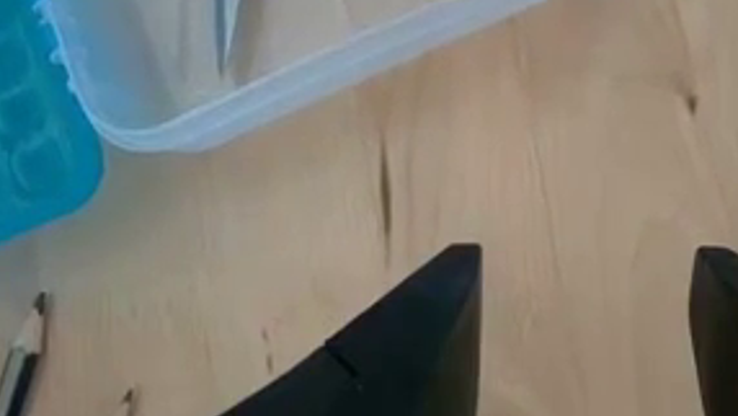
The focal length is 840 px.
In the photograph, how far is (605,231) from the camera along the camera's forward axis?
0.722ft

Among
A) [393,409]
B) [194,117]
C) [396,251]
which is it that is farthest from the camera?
[396,251]

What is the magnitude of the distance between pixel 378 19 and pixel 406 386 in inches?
7.17

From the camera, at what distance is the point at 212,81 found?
246mm

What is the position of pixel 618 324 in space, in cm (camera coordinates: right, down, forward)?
(6.6, 3.1, 21.7)

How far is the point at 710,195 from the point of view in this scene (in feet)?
0.708

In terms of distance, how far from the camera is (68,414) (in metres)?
0.240

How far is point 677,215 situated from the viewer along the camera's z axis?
0.712 ft

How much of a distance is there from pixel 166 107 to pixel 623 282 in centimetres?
13.5

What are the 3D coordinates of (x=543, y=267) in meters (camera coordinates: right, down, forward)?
(0.047, 0.016, 0.222)

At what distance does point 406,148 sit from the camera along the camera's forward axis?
233mm

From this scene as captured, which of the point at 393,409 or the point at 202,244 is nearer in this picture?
the point at 393,409

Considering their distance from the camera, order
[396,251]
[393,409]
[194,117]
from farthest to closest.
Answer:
[396,251] → [194,117] → [393,409]

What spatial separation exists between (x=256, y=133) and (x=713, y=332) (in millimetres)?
170

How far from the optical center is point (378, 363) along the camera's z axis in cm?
7.4

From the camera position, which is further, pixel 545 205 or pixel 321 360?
pixel 545 205

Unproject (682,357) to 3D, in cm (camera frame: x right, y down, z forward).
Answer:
(8.2, 4.0, 21.2)

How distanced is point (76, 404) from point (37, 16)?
10.9 centimetres

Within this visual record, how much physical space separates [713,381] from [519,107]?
145mm

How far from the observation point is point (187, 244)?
0.790 feet

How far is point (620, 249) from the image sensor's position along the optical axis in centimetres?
21.9

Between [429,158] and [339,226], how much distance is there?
31 millimetres

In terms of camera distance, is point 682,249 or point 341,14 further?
point 341,14
